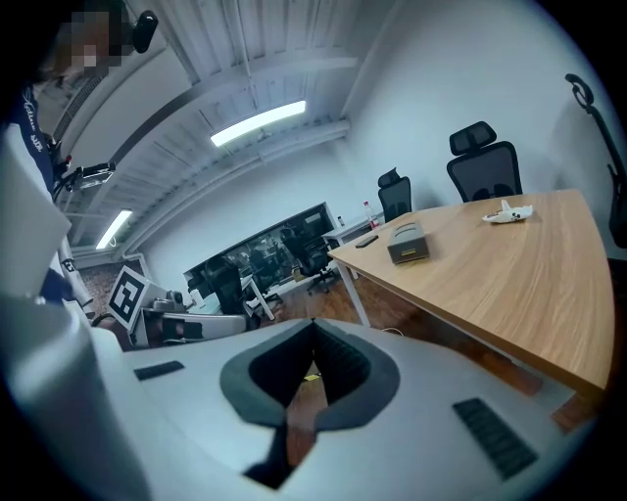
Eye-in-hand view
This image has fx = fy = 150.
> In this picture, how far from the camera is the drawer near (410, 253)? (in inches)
I'd say 15.8 in.
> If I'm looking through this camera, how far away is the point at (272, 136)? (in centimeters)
Approximately 254.3 cm.
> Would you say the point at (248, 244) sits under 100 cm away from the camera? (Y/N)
N
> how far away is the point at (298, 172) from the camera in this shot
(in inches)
Estimated at 112.1 in.
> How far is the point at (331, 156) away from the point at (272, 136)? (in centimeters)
Roughly 130.3 cm in a straight line.
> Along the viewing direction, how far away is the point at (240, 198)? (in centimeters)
Depth: 276.0 cm.
